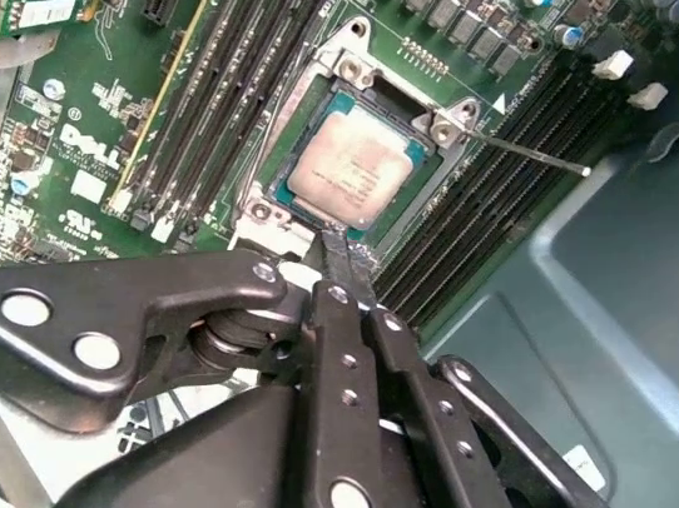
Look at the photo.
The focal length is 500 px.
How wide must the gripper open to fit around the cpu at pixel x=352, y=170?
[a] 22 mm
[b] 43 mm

[b] 43 mm

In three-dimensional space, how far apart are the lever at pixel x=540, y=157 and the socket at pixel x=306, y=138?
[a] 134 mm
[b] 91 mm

[b] 91 mm

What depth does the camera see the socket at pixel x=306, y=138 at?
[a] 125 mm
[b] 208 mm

[b] 208 mm

